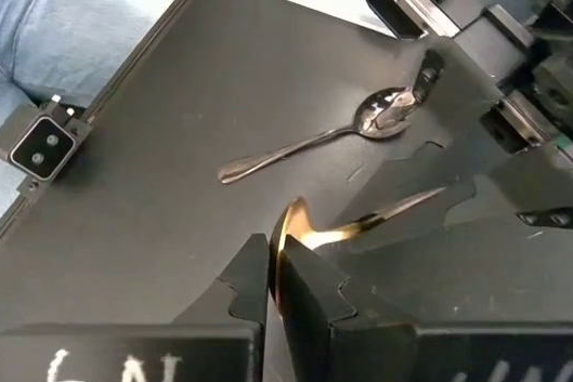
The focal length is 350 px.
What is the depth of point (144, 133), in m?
0.312
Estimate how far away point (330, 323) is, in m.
0.059
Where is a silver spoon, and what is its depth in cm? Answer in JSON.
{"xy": [380, 122], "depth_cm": 27.7}
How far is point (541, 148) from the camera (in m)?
0.110
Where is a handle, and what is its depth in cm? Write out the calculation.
Position in the image: (243, 167)
Edges: (218, 177), (347, 125)
Apparent size = sqrt((347 - 218)^2 + (177 - 125)^2) = 139 px
True size: about 11.6 cm
Distance from the camera = focal length * true size / apparent size = 350 * 11.6 / 139 = 29.2 cm
